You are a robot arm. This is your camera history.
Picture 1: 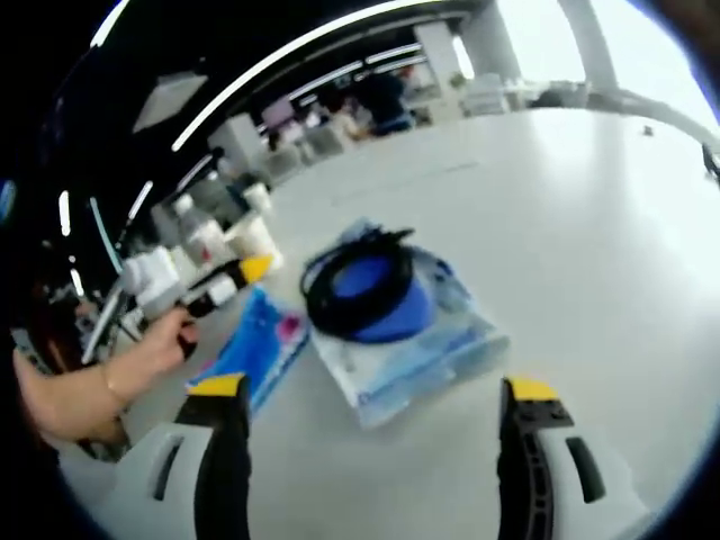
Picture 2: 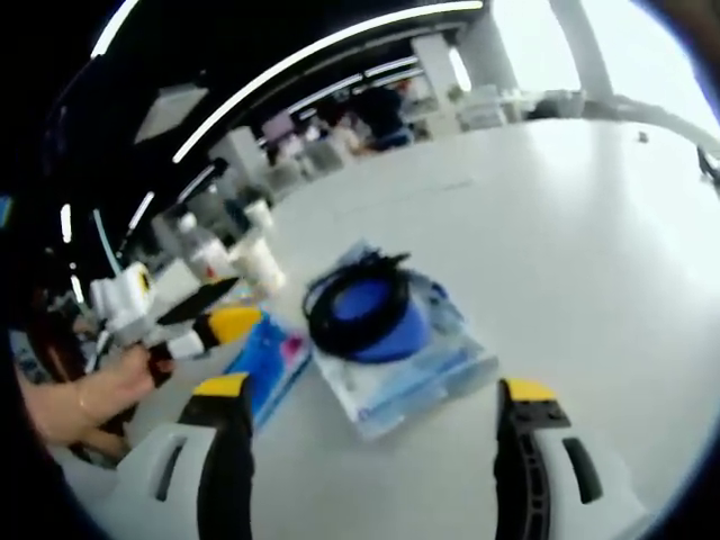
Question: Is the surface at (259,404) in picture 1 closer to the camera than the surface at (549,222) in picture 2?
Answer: Yes.

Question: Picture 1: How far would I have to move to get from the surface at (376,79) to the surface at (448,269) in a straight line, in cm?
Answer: 249.5 cm.

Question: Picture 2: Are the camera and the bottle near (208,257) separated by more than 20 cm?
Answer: Yes.

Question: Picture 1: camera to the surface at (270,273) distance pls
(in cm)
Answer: 34.2 cm.

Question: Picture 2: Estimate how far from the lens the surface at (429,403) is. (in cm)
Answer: 13.1 cm.

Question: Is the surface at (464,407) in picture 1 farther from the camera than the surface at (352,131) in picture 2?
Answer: No.

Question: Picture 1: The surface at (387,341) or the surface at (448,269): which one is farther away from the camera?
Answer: The surface at (448,269).

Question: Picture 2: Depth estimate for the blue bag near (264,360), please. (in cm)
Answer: 21.8 cm.

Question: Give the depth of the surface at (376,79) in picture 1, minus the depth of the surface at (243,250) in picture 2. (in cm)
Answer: 142.9 cm.

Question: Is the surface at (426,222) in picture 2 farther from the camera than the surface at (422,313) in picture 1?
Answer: Yes.

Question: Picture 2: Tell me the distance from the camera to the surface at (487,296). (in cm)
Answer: 19.3 cm.

